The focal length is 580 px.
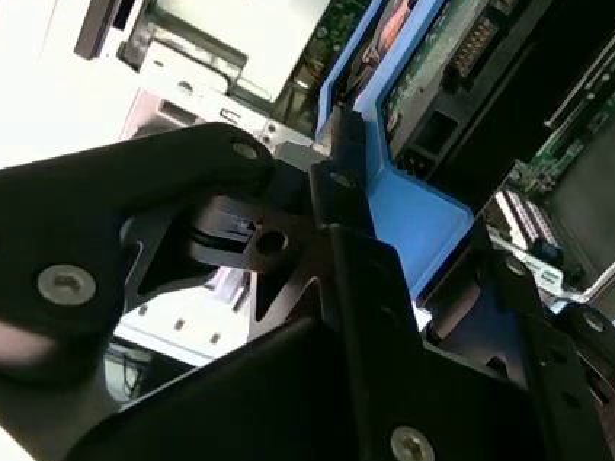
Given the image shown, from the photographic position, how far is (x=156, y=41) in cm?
29.1

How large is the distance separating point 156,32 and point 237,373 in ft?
0.858

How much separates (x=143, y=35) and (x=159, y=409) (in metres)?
0.267

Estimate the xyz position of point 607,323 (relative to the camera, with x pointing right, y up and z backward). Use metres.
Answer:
(0.063, -0.020, -0.116)

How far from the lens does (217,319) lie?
1.996ft

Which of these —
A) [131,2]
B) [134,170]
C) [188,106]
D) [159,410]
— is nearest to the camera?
[159,410]

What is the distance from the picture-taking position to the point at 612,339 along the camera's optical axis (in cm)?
11.2

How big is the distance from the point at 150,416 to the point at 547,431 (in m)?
0.052

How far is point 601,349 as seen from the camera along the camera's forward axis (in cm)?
10.7

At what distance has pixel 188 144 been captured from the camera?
103 millimetres

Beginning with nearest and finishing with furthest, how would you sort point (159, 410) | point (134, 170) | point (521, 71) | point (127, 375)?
point (159, 410)
point (134, 170)
point (521, 71)
point (127, 375)

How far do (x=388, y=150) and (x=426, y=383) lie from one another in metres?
0.074

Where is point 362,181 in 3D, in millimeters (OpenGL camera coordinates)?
(12, 11, -126)

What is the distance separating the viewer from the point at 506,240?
0.348 metres

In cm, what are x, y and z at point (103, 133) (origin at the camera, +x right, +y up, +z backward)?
(-17.4, 8.4, -50.5)

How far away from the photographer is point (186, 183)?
0.313 ft

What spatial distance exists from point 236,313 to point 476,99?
1.652 feet

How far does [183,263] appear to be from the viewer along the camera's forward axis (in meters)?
0.106

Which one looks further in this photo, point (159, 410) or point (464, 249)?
point (464, 249)

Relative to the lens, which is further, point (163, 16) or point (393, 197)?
point (163, 16)

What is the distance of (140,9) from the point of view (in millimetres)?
287

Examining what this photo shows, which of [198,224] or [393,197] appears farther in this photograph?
[393,197]

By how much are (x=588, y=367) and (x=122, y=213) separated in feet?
0.290
